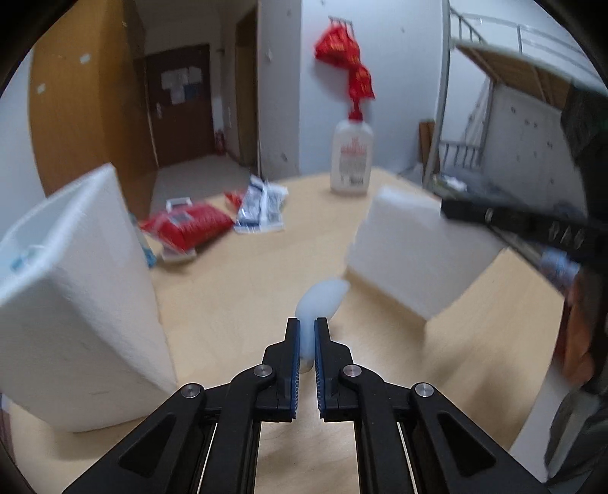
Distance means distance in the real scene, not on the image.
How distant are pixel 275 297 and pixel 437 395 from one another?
209mm

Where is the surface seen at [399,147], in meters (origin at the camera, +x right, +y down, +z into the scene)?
(0.905, -1.130, 1.920)

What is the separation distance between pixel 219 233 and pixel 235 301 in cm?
14.2

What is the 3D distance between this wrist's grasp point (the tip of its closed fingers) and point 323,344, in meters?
0.033

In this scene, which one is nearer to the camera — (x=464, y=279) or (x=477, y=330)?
(x=464, y=279)

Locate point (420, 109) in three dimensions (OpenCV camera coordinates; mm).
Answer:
(1135, -1540, 1736)

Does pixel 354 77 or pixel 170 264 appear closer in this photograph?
pixel 170 264

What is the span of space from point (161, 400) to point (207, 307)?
0.391 feet

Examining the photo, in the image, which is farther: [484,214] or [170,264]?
[170,264]

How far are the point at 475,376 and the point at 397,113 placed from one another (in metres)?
2.195

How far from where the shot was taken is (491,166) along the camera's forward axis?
60.61 inches

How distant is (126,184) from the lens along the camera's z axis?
4.261 ft

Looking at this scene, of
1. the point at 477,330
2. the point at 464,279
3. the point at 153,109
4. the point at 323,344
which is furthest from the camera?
the point at 153,109

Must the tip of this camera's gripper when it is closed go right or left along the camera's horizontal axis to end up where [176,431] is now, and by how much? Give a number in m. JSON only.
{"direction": "left", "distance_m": 0.036}

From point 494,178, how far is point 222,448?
8.205 ft

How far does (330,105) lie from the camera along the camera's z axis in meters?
1.376

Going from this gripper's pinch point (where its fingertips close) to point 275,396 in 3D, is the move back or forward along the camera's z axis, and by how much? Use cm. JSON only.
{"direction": "back", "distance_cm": 6.0}

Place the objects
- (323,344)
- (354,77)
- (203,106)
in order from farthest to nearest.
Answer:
(203,106), (354,77), (323,344)

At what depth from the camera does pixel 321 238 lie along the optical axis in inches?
13.36

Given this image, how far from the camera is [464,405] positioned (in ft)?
0.496

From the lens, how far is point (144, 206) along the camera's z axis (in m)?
1.780

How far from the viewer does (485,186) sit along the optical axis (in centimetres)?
132.5

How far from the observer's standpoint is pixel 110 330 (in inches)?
3.58

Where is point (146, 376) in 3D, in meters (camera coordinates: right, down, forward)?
(-0.107, 0.075, 0.117)

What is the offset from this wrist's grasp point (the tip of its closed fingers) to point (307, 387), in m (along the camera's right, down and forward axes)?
(0.002, 0.069, 0.049)

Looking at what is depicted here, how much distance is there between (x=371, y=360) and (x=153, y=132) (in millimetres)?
4116

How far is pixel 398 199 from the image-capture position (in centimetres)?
17.7
